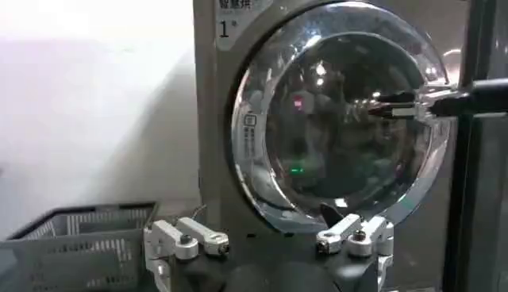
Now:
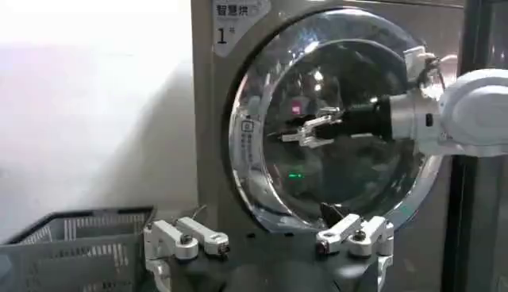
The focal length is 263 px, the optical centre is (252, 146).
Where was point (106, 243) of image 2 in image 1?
[109, 238]
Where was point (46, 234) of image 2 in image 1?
[49, 229]
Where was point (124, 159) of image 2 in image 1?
[125, 154]
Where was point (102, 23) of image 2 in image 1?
[102, 18]
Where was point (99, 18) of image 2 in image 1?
[99, 13]
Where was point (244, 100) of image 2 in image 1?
[246, 95]
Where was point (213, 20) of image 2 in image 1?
[216, 13]
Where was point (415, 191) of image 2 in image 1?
[418, 185]
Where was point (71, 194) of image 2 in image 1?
[73, 190]
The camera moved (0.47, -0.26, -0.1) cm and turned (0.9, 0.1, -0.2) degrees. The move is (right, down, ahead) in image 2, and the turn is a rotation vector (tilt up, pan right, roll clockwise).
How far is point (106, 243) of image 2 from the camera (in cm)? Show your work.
Same point in image 1: (109, 238)
Lens distortion: small
Without the rotation = (109, 238) rotated by (-0.9, -0.1, 0.2) degrees = (107, 242)
Shift in x = 107 − 106 = 1 px, too small to triangulate
Depth ≈ 90.1 cm
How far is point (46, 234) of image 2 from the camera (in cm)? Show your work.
Same point in image 1: (49, 229)
Lens distortion: small
Without the rotation = (49, 229) rotated by (-0.9, -0.1, 0.2) degrees = (47, 233)
Shift in x = 47 − 46 = 1 px, too small to triangulate
Depth ≈ 108.2 cm
